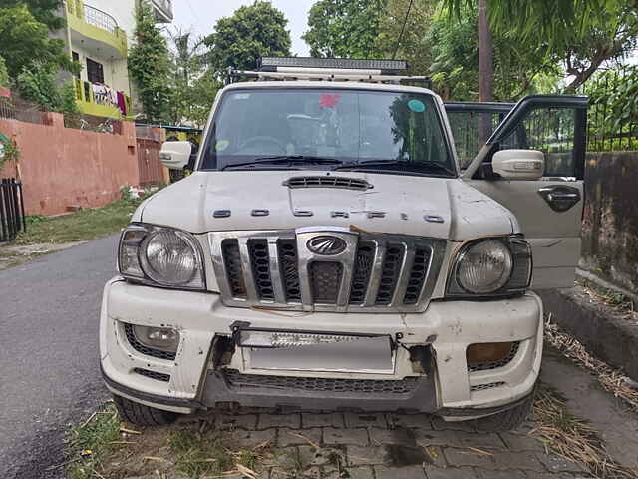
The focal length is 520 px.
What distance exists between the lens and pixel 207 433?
259cm

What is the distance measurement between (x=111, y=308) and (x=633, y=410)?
2.93 m

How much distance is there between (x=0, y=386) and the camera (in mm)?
3203

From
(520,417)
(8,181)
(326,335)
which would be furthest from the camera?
(8,181)

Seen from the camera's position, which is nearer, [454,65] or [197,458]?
[197,458]

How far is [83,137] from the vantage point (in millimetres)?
14516

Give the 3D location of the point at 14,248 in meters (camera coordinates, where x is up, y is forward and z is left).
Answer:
(-0.15, 8.44, 4.91)

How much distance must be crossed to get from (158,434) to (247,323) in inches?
38.2

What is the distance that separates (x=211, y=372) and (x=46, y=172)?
11896 millimetres

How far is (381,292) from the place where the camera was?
7.16 feet

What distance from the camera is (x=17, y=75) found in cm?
1560

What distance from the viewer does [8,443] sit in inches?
101

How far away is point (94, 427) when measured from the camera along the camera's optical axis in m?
2.70

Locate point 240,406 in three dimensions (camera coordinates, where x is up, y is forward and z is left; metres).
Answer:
(-0.70, 2.18, 0.33)

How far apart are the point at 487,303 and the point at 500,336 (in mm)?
152

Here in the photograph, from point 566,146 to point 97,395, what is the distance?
140 inches

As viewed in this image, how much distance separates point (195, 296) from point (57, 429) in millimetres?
1250

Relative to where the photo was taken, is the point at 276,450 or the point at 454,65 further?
the point at 454,65

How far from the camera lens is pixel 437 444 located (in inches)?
101

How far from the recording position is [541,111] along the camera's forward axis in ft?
12.0

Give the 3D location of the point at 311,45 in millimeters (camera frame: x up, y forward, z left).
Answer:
(11857, 31984, 457)

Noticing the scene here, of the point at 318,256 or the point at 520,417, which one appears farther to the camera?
the point at 520,417

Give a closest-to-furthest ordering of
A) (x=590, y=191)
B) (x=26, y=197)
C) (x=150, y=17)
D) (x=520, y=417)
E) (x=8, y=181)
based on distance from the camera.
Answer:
(x=520, y=417) → (x=590, y=191) → (x=8, y=181) → (x=26, y=197) → (x=150, y=17)
